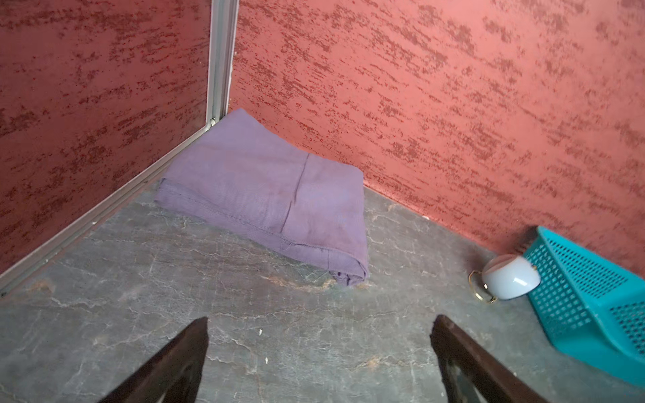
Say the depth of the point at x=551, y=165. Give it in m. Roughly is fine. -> 0.46 m, roughly.
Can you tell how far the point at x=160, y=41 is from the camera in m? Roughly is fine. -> I'd say 0.33 m.
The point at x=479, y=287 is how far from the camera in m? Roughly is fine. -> 0.48 m from the camera.
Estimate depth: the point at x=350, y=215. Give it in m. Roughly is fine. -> It's 0.42 m away.
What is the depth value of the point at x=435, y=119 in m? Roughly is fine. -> It's 0.46 m away.
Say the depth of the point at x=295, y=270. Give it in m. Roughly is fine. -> About 0.35 m from the camera.
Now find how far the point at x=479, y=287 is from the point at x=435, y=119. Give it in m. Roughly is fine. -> They're about 0.35 m apart.
